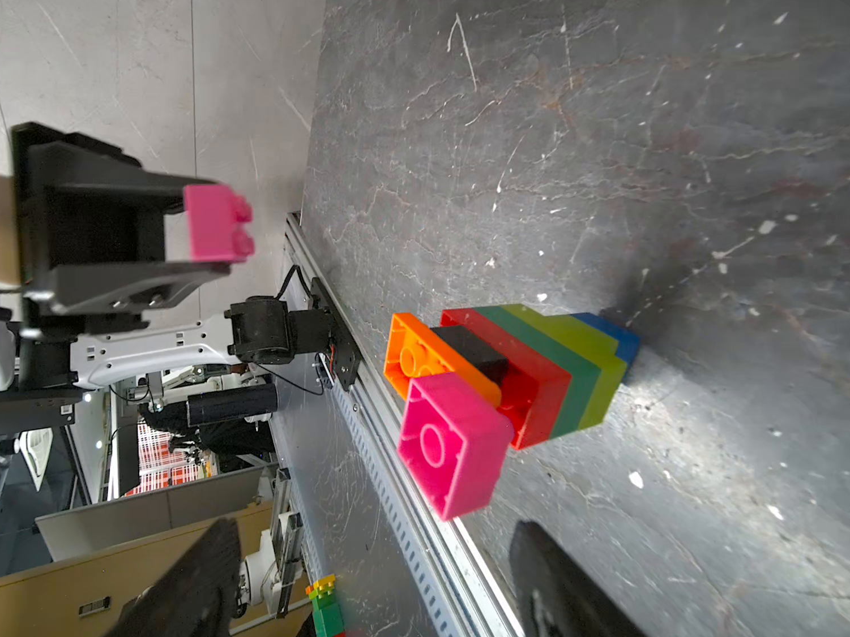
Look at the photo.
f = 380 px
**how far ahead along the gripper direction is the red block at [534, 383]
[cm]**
6.5 cm or so.

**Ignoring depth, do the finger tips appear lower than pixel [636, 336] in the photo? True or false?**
True.

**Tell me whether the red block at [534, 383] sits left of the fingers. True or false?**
False

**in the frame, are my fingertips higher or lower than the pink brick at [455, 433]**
In the frame, the fingertips appear lower than the pink brick at [455, 433].

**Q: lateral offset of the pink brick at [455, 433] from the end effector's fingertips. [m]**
Estimate: 0.024 m to the right.

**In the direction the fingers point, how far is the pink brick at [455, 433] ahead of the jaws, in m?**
Approx. 0.035 m.

